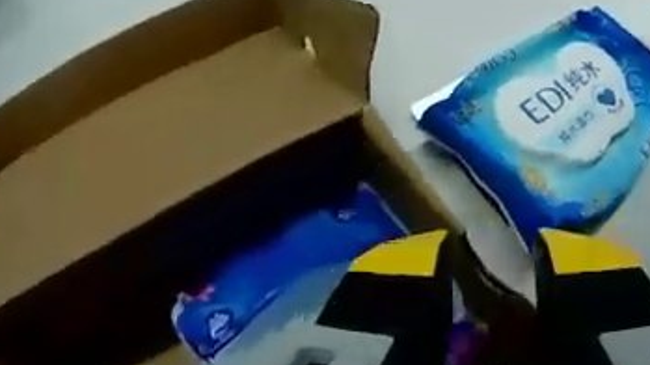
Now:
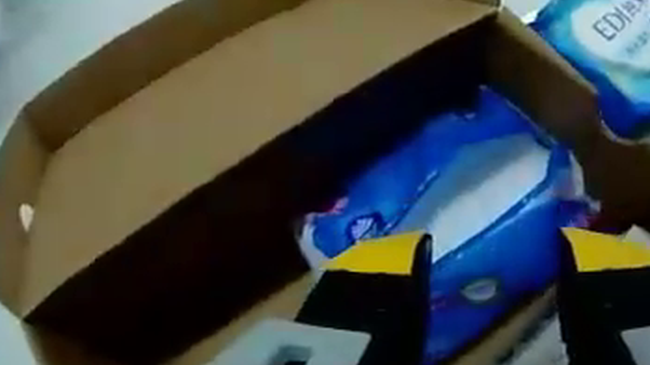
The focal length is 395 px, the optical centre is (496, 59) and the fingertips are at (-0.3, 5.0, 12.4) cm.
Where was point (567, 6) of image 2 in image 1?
[492, 79]
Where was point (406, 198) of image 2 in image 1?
[251, 308]
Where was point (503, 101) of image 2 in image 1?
[380, 204]
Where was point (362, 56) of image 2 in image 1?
[244, 137]
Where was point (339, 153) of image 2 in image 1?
[217, 234]
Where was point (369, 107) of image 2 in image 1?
[246, 192]
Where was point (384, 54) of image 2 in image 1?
[261, 142]
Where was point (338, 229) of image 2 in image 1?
[199, 317]
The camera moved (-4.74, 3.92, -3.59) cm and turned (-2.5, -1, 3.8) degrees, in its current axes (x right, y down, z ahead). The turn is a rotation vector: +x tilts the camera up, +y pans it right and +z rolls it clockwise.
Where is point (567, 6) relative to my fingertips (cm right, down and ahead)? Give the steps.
Match in image 1: (492, 79)
Lens distortion: small
Corrected for the turn = (492, 79) rotated by (2.5, 1, -3.8) degrees = (500, 62)
Parallax in x = 500 - 567 = -67 px
Pixels from centre = 500 - 496 = 4 px
Depth = (focal length * move right - pixels from centre * move ahead) / parallax = (395 * (-4.74) - 4 * (-3.59)) / (-67) = (-1872.3 - (-14.36)) / (-67) = -1857.94 / (-67) = 27.7 cm
Right of the camera = (x - centre x) * depth / focal length = (567 - 496) * 27.7 / 395 = 5.0 cm
Down from the camera = (y - centre y) * depth / focal length = (6 - 59) * 27.7 / 395 = -3.7 cm
Offset = (right, down, depth) - fingertips = (5.0, -3.7, 27.7) - (-0.3, 5.0, 12.4) = (5.3, -8.7, 15.3) cm
Between the fingers? no
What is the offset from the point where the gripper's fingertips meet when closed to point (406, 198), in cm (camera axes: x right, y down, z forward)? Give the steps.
Match in image 1: (251, 308)
Lens distortion: too large to triangulate
Depth by eye ~ 15.1 cm
Right of the camera ~ -3.7 cm
Down from the camera ~ 5.7 cm
Offset = (right, down, depth) - fingertips = (-3.7, 5.7, 15.1) - (-0.3, 5.0, 12.4) = (-3.4, 0.7, 2.7) cm
Between the fingers? no
